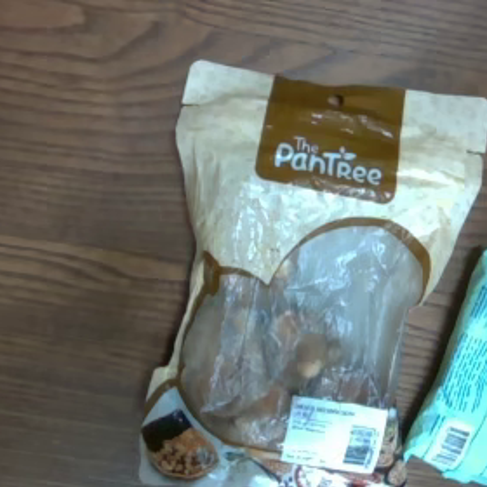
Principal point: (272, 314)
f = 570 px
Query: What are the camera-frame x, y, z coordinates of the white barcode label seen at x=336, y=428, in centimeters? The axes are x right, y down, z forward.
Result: (3.1, 5.8, 28.8)
